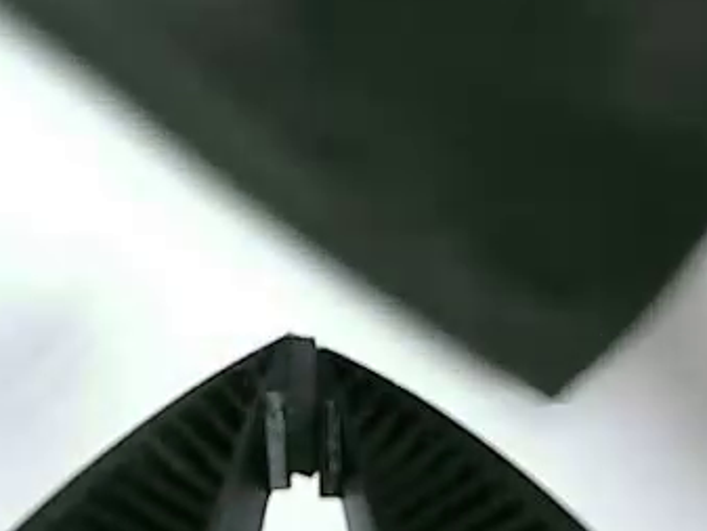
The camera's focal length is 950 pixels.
| the spot at x=525, y=30 distance to camera | 188 millimetres |
| closer to viewer the spot at x=366, y=429 vs the spot at x=588, y=280 | the spot at x=366, y=429 |
| the spot at x=588, y=280 to the spot at x=684, y=66 straight line | 47 millimetres |
| the spot at x=607, y=309 depth from viewpoint | 200 millimetres |
